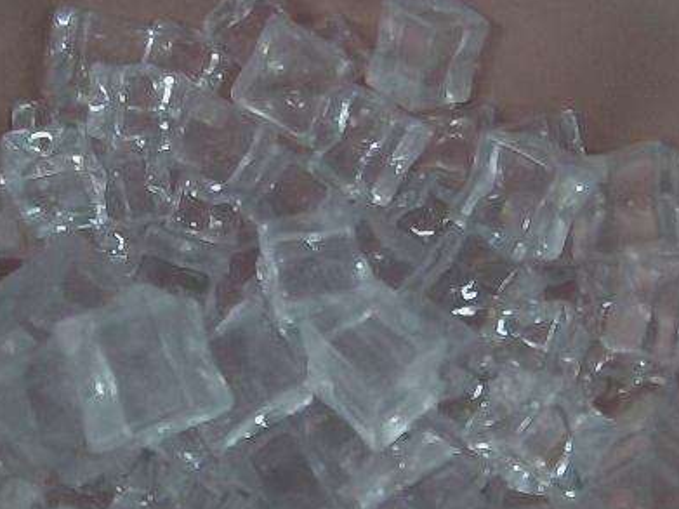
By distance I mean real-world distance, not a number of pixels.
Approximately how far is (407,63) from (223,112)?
5.0cm

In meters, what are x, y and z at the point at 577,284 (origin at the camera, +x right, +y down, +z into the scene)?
(0.054, 0.007, 0.190)

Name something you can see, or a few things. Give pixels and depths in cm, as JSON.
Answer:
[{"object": "ice", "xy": [287, 351], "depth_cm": 16.2}]

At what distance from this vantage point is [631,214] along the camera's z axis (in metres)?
0.189

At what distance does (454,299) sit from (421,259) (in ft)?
0.044

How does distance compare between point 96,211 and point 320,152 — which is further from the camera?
point 320,152

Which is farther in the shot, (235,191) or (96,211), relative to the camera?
(235,191)

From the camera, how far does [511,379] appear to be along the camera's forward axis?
16.9cm

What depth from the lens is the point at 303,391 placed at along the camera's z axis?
0.159m

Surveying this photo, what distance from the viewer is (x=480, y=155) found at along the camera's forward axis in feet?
0.649

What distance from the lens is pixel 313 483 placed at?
0.155 m

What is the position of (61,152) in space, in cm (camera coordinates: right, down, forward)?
(-6.0, -2.2, 17.1)

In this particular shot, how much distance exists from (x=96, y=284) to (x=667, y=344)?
11.7cm

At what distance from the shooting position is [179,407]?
0.467 ft

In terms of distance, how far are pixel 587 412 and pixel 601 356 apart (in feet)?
0.061

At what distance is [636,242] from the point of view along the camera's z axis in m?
0.187

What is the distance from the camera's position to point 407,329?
16.2cm
